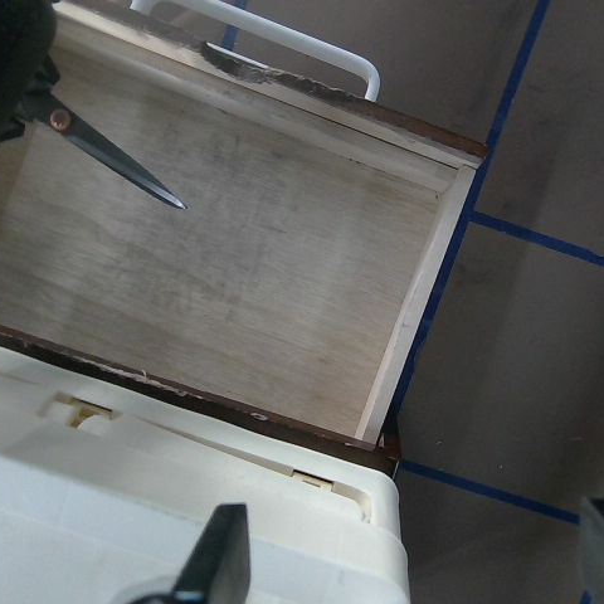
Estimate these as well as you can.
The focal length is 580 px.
Q1. how far do the fingers have to go forward to get to the white bar handle at [277, 37]
A rough figure will do.
A1. In the gripper's forward direction, the gap from the tips to the white bar handle at [277, 37] measures 9 inches.

Q2. Hey, is the scissors at [39, 106] within 6 inches of your fingertips right now?
A2. no

Q3. If I wanted my jaws lined up with the white bar handle at [277, 37], how far would I slide sideways? A rough figure will do.
A3. Relative to the jaws, the side-to-side position of the white bar handle at [277, 37] is 3 inches left.

Q4. wrist view, fingers at the white bar handle at [277, 37], up or down?
A4. In image space, the end effector points at the white bar handle at [277, 37] after moving up.

